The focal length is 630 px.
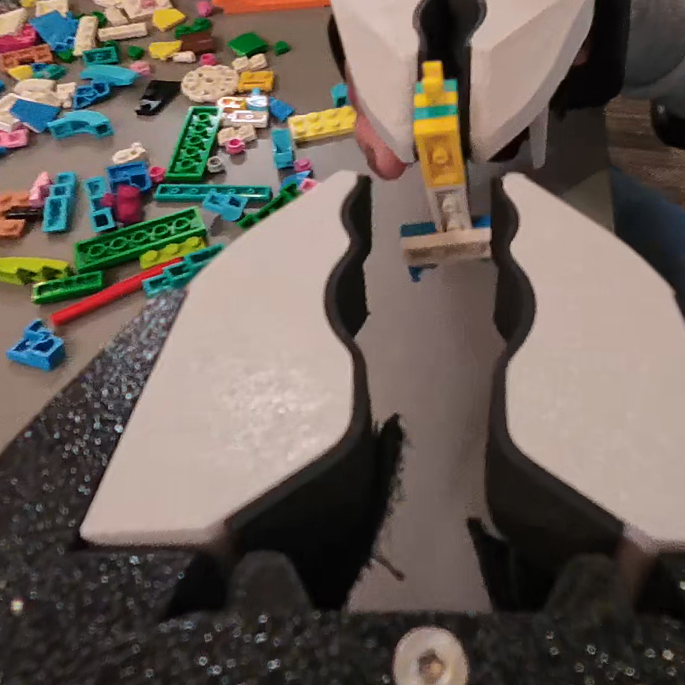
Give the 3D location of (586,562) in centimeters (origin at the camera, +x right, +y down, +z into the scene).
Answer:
(2.4, 2.0, 6.2)

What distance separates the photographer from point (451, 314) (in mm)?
234

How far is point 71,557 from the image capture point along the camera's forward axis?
69mm

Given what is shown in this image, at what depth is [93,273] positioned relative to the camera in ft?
0.822

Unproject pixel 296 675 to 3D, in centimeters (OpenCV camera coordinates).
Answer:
(-0.3, 2.5, 5.5)

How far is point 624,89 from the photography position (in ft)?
0.950

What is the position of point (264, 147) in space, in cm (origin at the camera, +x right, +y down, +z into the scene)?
(-3.5, -9.2, 28.9)

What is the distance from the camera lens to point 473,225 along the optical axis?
0.138 metres

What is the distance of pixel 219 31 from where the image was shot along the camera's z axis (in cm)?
34.3

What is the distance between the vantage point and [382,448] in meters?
0.211

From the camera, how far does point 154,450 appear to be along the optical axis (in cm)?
7.7

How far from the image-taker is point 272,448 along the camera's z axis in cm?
7.6
